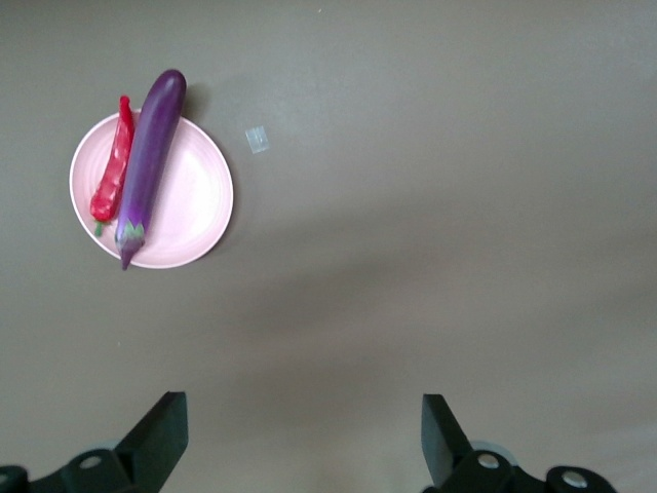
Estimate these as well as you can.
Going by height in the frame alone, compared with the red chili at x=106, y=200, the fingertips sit lower.
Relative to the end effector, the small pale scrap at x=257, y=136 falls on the left.
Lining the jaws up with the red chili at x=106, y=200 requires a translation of 27 centimetres to the left and 10 centimetres up.
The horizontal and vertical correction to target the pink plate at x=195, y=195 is 17 centimetres to the left and 10 centimetres up.
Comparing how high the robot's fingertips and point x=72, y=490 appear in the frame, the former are higher.
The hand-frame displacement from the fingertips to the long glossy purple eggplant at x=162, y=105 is 18 centimetres to the left, 20 centimetres up and 30 centimetres forward.
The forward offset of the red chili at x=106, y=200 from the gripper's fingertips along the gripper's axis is 33 centimetres.
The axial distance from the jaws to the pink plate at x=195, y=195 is 37 centimetres.
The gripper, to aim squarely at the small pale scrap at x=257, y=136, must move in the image up.
